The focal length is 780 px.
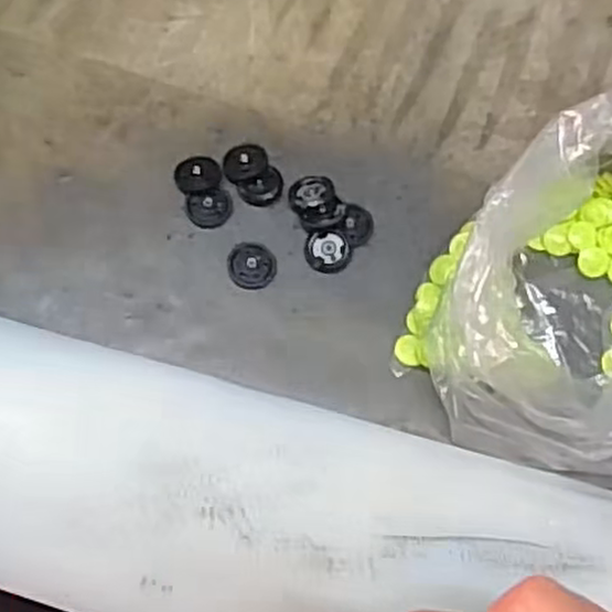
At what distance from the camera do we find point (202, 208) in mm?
335

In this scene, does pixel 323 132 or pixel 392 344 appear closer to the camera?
pixel 392 344

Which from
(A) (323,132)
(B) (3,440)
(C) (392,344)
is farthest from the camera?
(A) (323,132)

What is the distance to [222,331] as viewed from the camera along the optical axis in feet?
1.049

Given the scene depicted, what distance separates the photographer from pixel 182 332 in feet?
1.043

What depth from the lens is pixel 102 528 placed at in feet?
0.929

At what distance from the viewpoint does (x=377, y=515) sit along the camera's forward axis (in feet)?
0.962

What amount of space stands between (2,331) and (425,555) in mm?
183

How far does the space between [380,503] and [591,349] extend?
0.361 feet

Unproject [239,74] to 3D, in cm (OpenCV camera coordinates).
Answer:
(-3.1, -10.9, 36.3)

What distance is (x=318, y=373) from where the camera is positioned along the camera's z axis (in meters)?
0.315

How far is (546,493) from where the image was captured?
11.91 inches

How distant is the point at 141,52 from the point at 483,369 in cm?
21.7

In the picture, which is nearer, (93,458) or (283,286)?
(93,458)

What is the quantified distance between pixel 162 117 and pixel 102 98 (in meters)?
0.031

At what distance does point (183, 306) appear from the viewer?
324mm

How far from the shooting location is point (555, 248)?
34.2cm

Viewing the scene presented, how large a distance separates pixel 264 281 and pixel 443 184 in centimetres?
9.2

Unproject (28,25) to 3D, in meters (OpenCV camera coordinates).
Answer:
(-0.134, -0.135, 0.362)

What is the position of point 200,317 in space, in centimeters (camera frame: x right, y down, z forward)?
(-4.4, 0.5, 32.2)

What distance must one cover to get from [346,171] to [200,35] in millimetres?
100

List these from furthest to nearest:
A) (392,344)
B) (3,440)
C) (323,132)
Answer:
1. (323,132)
2. (392,344)
3. (3,440)

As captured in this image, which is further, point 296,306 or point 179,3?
point 179,3
